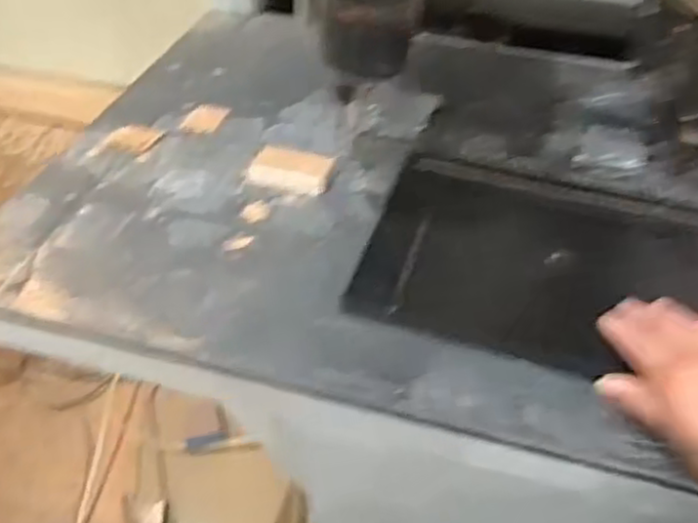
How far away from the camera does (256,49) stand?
834 millimetres

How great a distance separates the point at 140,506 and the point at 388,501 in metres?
0.69

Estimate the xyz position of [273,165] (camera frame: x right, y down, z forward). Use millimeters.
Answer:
(-68, -87, 634)

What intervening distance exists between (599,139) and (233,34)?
450 mm

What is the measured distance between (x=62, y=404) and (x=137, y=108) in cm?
80.7

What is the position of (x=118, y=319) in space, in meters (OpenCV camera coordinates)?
(-0.167, 0.042, 0.505)

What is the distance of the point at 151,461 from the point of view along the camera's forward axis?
125.8 centimetres

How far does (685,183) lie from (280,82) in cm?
42.8

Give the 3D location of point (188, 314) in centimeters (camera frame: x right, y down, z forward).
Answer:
(-11.8, 3.9, 51.5)

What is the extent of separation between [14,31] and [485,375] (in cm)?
239.8

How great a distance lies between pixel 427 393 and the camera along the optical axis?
1.567ft

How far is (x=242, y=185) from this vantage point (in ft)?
2.06

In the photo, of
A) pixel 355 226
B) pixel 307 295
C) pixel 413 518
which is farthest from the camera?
pixel 413 518

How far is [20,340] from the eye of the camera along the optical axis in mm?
512

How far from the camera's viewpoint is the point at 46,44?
7.899 feet

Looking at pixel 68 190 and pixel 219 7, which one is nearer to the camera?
pixel 68 190

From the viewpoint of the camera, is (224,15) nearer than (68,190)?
No

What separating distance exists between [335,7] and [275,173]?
17.8cm

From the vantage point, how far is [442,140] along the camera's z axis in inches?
26.50

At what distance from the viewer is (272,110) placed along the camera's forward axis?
745mm

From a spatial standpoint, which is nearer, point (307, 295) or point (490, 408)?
point (490, 408)

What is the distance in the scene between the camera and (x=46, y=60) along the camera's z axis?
2.44 m

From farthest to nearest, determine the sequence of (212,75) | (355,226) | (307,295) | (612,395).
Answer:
(212,75)
(355,226)
(307,295)
(612,395)
